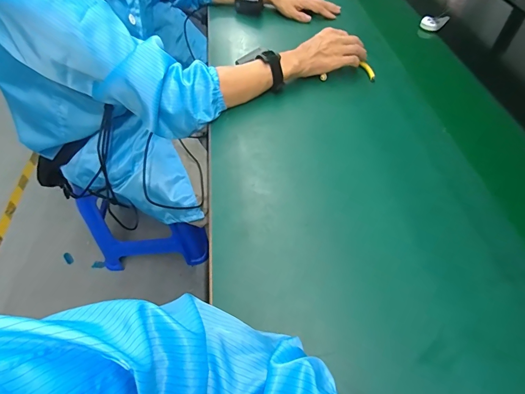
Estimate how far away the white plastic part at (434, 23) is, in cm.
79.5
